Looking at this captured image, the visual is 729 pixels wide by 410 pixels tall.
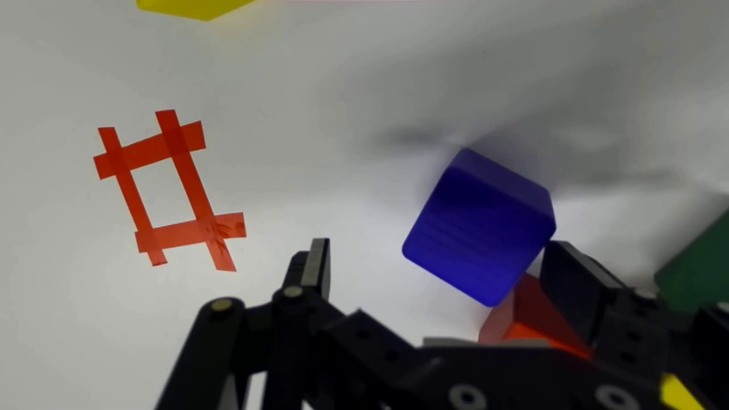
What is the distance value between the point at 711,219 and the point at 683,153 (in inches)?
1.31

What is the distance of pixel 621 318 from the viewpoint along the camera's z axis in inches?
3.86

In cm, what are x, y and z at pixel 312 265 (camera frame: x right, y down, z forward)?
(-1.6, 2.1, 13.7)

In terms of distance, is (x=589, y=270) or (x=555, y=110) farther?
(x=555, y=110)

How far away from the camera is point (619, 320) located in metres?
0.098

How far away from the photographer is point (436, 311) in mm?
241

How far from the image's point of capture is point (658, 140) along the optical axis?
17.3 centimetres

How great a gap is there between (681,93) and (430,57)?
10.9cm

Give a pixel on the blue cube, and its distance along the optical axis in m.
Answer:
[478, 233], 0.165 m

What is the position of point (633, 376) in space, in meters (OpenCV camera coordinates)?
(0.055, 0.034, 0.078)

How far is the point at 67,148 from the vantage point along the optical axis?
0.321m

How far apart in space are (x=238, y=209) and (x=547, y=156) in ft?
0.646

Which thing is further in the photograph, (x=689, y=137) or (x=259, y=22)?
(x=259, y=22)

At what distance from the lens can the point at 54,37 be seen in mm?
289

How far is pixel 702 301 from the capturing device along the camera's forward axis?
6.03 inches

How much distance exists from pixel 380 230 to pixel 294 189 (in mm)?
62

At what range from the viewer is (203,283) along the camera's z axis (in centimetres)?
31.0

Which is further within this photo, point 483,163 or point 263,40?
point 263,40
